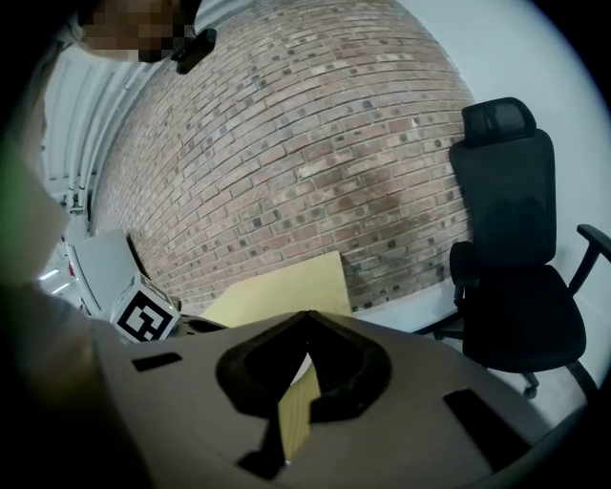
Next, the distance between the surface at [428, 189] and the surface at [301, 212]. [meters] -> 0.568 meters
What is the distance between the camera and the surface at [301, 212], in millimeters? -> 597 millimeters
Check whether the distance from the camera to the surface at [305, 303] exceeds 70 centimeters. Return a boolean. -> False
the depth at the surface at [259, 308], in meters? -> 0.407 meters
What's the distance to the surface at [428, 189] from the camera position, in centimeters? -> 49.7 centimeters
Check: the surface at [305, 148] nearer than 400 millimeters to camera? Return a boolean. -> False
